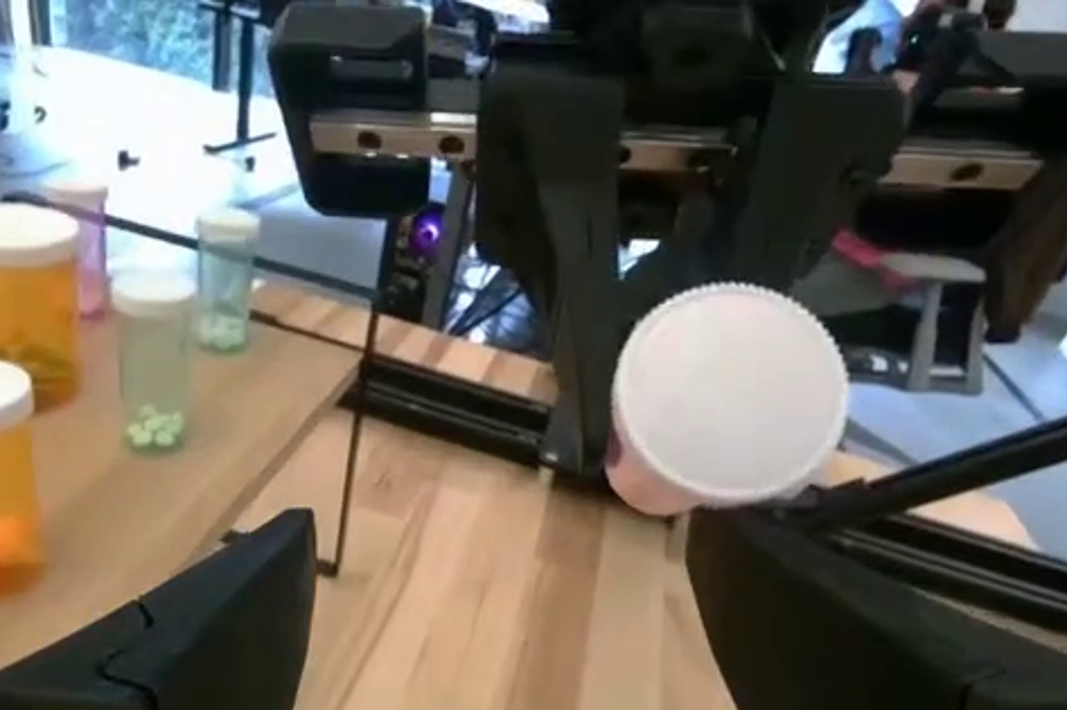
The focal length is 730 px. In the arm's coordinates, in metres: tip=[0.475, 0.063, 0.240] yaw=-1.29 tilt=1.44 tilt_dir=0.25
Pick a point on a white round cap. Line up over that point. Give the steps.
White round cap: pixel (732, 379)
Going straight down, the gripper lands: below the picture
Error right in the picture ~ 0.022 m
Error up in the picture ~ -0.002 m
Picture right, in the arm's axes = (cos(yaw), sin(yaw)) = (cos(-1.29), sin(-1.29)) = (0.277, -0.961)
Picture up, in the arm's axes = (-sin(yaw), cos(yaw)) = (0.961, 0.277)
Move = error right * picture right + error up * picture up = 0.022 * (0.277, -0.961) + (-0.002) * (0.961, 0.277) = (0.004, -0.022) m
New position = tip + move = (0.475, 0.063) + (0.004, -0.022) = (0.479, 0.041) m
Distance to move = sqrt(0.004**2 + (-0.022)**2) = 0.022 m
Lined up before the move (within 0.02 m)? 0.022 >= 0.02, so no
